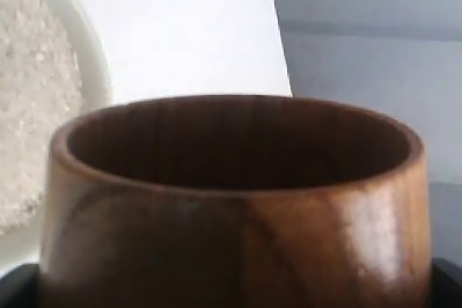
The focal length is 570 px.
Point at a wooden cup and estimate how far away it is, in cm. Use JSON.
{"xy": [236, 271], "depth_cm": 7.6}
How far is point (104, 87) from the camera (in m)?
0.255
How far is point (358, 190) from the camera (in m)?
0.081
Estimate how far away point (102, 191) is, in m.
0.081
